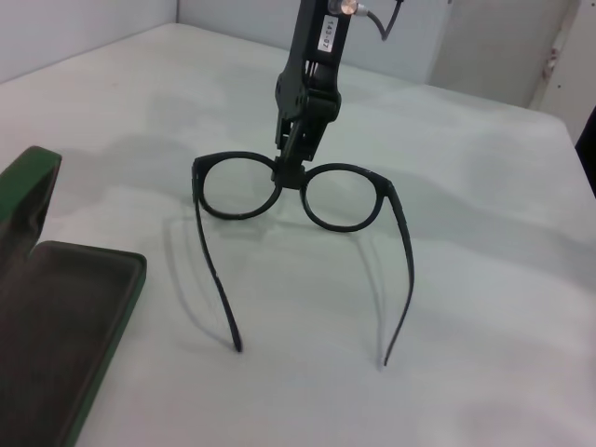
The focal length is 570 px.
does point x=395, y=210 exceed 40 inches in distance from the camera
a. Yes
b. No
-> b
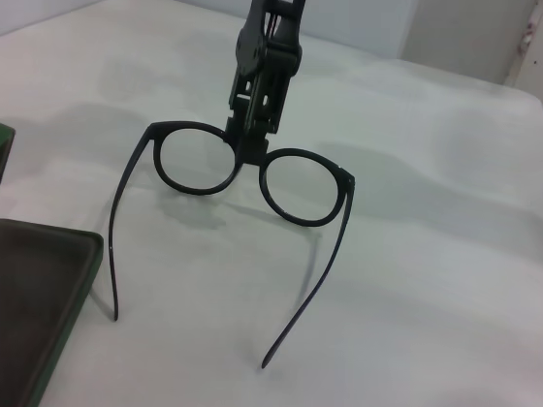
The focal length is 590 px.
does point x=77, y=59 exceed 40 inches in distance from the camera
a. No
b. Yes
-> a
